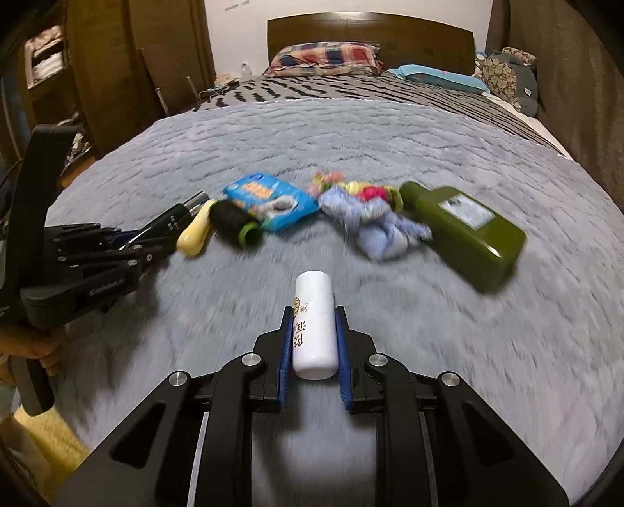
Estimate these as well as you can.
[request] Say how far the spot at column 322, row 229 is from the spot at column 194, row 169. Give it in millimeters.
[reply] 221 mm
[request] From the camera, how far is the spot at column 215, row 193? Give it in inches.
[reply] 9 in
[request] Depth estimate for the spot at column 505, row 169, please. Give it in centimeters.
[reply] 24 cm
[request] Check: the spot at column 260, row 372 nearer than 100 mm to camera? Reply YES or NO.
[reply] YES
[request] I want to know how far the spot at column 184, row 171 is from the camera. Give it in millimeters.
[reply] 283 mm
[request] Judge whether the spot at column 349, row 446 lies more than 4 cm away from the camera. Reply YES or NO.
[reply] YES
